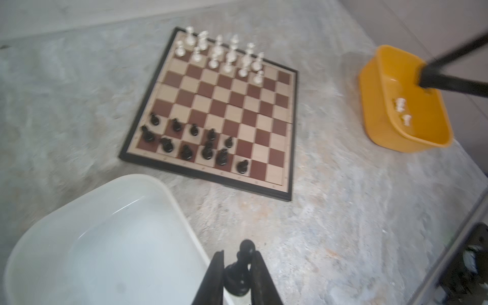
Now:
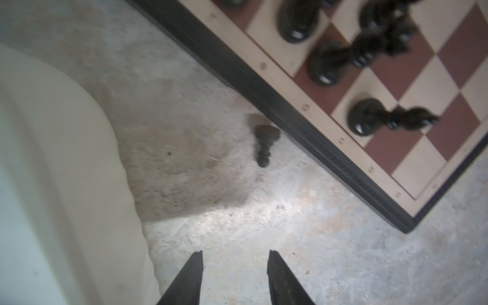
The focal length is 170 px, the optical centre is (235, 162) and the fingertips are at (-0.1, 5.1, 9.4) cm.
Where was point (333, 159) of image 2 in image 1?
[242, 185]
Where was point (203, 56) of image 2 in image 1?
[184, 173]
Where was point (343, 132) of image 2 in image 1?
[238, 174]
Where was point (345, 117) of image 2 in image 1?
[236, 170]
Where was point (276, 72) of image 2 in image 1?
[207, 168]
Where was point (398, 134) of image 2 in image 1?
[258, 166]
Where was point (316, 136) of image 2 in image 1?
[230, 180]
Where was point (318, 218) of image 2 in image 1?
[253, 212]
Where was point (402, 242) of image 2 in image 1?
[301, 208]
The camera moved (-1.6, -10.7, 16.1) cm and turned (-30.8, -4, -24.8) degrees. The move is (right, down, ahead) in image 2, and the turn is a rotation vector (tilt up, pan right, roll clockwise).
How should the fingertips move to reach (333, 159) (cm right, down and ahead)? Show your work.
In image 1: (242, 185)
Lens distortion: small
Corrected for the turn = (242, 185) rotated by (30.8, 4, 24.8) degrees = (265, 96)
Parallax in x = 265 - 333 = -68 px
Pixels from centre = 265 - 235 = 30 px
Depth = (focal length * move right - pixels from centre * move ahead) / parallax = (170 * (-1.6) - 30 * 16.1) / (-68) = (-272 - 483) / (-68) = -755 / (-68) = 11.1 cm
Right of the camera = (x - centre x) * depth / focal length = (333 - 235) * 11.1 / 170 = 6.4 cm
Down from the camera = (y - centre y) * depth / focal length = (159 - 162) * 11.1 / 170 = -0.2 cm
Offset = (right, down, depth) - fingertips = (6.4, -0.2, 11.1) - (-0.1, 5.1, 9.4) = (6.5, -5.3, 1.7) cm
Would closing now pinch that exact spot? no
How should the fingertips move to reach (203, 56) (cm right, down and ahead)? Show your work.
In image 1: (184, 173)
Lens distortion: small
Corrected for the turn = (184, 173) rotated by (30.8, 4, 24.8) degrees = (212, 54)
Parallax in x = 212 - 203 = 9 px, too small to triangulate
Depth ≈ 8.4 cm
Right of the camera ≈ -1.6 cm
Down from the camera ≈ -4.9 cm
Offset = (right, down, depth) - fingertips = (-1.6, -4.9, 8.4) - (-0.1, 5.1, 9.4) = (-1.5, -10.0, -1.0) cm
Would closing now pinch that exact spot? no
